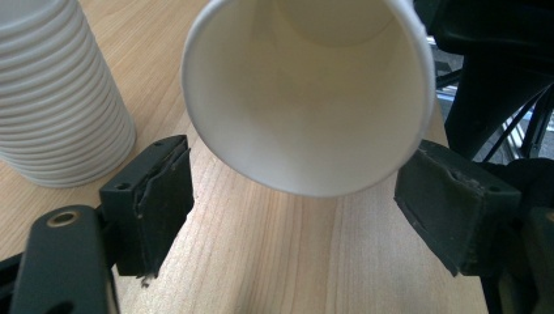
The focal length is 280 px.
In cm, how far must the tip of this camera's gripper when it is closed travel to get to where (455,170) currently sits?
5.3

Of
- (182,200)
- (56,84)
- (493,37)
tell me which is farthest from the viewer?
(493,37)

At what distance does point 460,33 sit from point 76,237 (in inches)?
14.63

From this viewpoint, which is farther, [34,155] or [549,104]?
[549,104]

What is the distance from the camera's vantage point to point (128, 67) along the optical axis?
242mm

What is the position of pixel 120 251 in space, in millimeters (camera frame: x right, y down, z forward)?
(-41, 25, 73)

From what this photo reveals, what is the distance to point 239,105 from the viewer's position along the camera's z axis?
10.3cm

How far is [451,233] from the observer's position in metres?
0.080

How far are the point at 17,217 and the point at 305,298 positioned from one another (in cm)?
16.8

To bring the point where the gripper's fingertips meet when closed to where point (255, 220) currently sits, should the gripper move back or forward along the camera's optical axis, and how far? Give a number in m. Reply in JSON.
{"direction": "forward", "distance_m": 0.060}

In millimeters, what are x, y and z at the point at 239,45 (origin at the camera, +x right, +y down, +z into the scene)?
(-13, -39, 98)

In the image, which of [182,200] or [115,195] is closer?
[115,195]

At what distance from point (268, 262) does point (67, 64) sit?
13.9cm

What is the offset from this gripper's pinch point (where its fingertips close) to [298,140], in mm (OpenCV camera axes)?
(-1, -14, -6)

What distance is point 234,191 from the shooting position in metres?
0.183

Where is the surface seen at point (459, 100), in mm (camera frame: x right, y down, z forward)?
(254, -79, 392)

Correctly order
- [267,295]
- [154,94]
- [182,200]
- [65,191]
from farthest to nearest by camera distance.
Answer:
[154,94] → [65,191] → [267,295] → [182,200]

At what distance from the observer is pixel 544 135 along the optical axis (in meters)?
1.017

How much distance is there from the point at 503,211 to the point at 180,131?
0.623ft

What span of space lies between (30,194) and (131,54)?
0.471 feet

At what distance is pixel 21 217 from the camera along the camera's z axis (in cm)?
16.0

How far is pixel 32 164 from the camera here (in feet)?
0.501

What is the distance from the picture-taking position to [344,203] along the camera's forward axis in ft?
0.610

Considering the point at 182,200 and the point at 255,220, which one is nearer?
the point at 182,200

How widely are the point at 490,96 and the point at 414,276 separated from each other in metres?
0.305

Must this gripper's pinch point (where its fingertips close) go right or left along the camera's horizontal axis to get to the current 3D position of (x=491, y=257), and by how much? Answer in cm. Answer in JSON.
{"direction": "right", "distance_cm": 4.7}

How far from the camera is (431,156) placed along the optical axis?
89 mm
